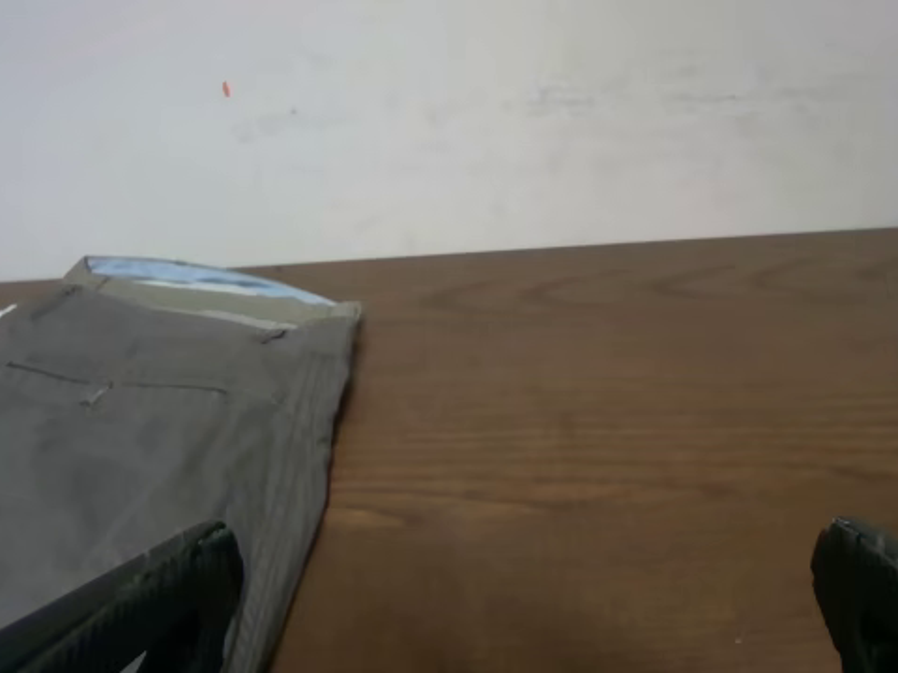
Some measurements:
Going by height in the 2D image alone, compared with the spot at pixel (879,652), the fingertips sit higher.
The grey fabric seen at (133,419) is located 29.3 cm from the end effector's fingertips.
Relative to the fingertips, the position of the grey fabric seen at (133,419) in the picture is higher.
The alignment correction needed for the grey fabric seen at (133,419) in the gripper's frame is 20.3 cm left and 10.1 cm down.
